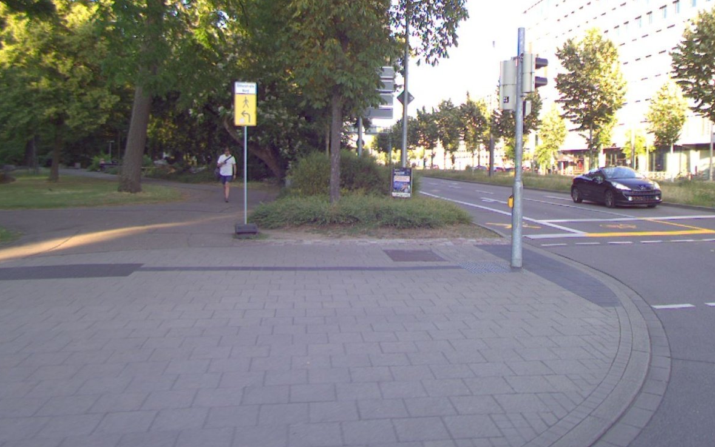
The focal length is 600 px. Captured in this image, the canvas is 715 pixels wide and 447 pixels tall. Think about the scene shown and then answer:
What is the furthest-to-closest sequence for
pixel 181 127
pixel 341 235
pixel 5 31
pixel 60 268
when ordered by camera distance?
pixel 181 127 → pixel 5 31 → pixel 341 235 → pixel 60 268

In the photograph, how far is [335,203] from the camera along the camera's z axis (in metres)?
13.5

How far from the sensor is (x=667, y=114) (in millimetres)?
39368

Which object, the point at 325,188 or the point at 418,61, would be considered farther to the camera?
the point at 325,188

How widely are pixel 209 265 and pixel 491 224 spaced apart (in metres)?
8.04

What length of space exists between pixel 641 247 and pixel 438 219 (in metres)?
4.12

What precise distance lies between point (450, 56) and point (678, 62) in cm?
932

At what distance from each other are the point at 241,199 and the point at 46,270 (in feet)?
44.3

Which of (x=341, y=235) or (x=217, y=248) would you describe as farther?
(x=341, y=235)

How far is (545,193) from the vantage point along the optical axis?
27019 millimetres

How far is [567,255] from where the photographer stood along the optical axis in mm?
9879

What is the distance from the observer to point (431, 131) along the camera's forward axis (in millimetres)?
57485

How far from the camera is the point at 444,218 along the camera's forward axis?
13.3m

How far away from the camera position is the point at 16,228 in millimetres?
13201

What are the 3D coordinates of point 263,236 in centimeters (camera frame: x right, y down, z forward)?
(-179, 22, 1186)

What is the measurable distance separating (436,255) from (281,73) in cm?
697

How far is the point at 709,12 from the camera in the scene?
17736 millimetres

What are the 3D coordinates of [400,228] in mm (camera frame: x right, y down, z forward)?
(913, 85, 12527)

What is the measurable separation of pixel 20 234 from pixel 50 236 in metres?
1.09

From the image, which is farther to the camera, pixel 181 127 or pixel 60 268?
pixel 181 127

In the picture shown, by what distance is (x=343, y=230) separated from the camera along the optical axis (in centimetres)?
1250

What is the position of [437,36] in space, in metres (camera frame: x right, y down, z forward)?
(2.11, -4.75, 15.42)

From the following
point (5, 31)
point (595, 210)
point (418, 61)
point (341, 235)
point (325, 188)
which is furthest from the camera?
point (5, 31)
